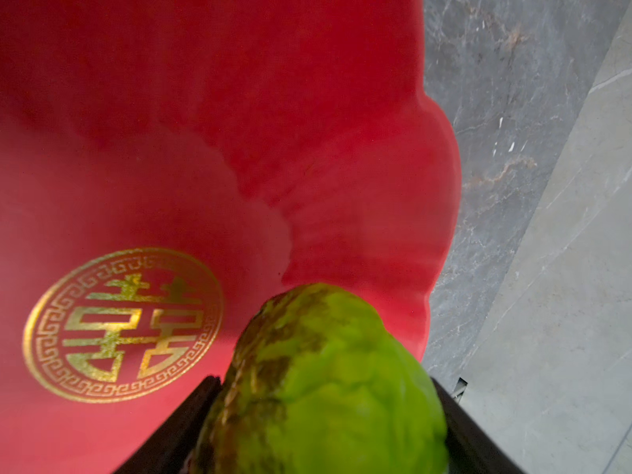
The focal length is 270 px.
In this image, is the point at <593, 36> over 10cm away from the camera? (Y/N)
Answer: Y
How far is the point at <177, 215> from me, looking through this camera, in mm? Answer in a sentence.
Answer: The depth of the point at <177, 215> is 96mm.
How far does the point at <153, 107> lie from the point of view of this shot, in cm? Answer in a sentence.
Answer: The point at <153, 107> appears at a camera distance of 8.0cm.
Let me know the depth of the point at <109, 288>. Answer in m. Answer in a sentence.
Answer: From the lens, the point at <109, 288> is about 0.090m away.
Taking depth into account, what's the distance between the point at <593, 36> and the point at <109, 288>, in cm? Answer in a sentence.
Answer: The real-world distance between the point at <593, 36> and the point at <109, 288> is approximately 50.1cm.
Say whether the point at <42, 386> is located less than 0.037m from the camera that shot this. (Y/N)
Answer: N
